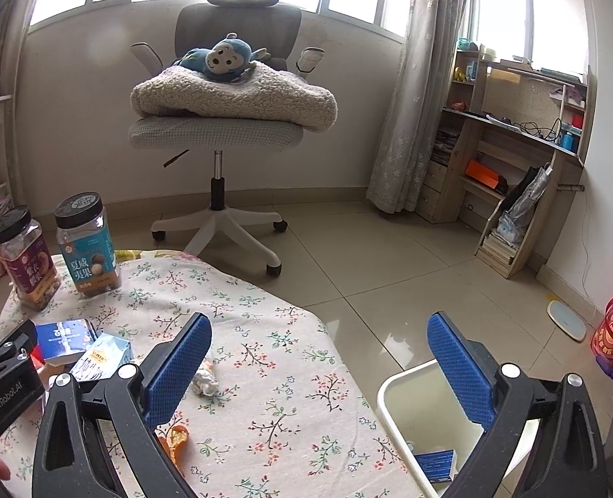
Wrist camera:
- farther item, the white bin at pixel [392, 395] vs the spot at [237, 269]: The spot at [237, 269]
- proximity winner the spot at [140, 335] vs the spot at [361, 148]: The spot at [140, 335]
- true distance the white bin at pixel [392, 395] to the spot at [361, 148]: 142.4 centimetres
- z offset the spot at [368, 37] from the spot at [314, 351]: 74.7 centimetres
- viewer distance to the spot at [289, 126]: 62.7 centimetres
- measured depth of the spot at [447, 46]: 98.7 centimetres
